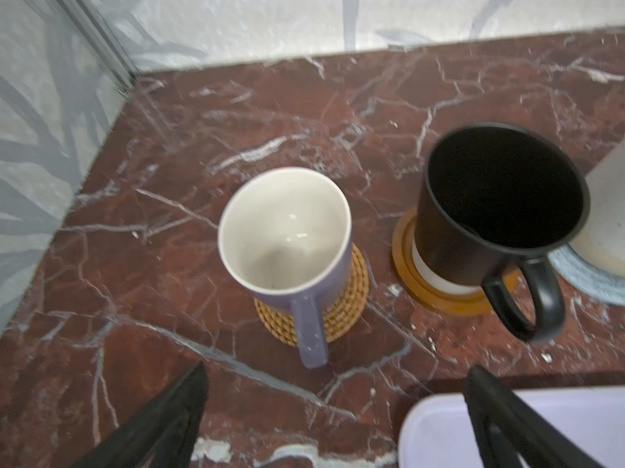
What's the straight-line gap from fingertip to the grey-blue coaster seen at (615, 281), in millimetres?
272
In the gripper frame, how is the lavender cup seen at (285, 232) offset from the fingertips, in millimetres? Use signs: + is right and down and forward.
[-42, 21, 151]
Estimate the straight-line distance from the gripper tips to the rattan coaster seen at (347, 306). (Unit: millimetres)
140
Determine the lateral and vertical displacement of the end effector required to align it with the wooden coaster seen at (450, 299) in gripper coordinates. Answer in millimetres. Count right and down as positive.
[98, 62]
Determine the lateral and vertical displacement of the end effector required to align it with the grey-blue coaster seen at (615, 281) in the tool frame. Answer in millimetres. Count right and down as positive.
[239, 50]
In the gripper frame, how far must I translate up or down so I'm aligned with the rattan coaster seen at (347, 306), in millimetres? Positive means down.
73
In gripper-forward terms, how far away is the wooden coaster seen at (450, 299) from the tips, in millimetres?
114
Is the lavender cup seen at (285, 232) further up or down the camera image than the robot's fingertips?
up
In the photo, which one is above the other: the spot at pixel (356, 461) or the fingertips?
the fingertips
